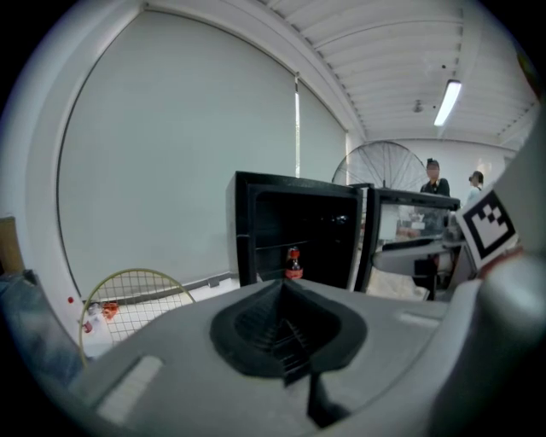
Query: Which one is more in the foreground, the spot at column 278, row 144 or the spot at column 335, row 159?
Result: spot at column 278, row 144
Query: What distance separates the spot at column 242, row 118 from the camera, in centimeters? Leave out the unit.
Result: 77.6
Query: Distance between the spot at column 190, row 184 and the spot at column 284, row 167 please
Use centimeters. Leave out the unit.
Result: 77.0
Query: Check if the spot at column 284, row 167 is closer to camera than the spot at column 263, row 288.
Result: No.
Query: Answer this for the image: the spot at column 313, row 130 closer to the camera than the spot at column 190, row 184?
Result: No.
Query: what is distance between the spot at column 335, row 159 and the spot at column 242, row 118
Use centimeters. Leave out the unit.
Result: 160.6
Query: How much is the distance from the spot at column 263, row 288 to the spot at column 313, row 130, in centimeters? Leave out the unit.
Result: 175.9
